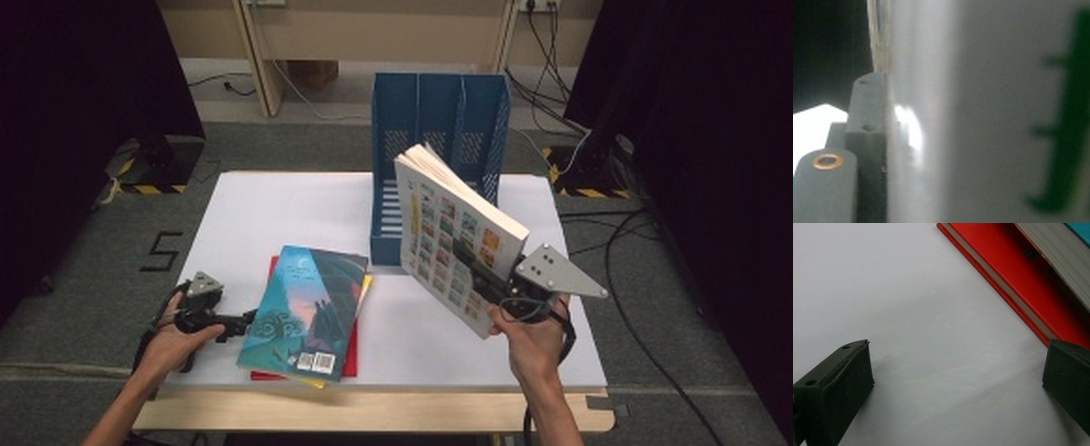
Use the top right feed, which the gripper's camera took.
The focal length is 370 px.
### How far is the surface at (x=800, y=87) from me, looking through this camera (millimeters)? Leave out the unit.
1523

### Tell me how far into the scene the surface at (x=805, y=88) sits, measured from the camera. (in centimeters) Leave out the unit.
154.8

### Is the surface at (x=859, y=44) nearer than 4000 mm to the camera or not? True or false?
true

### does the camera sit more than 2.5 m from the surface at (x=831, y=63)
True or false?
false

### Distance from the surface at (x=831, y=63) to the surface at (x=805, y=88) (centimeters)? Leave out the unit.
17.3

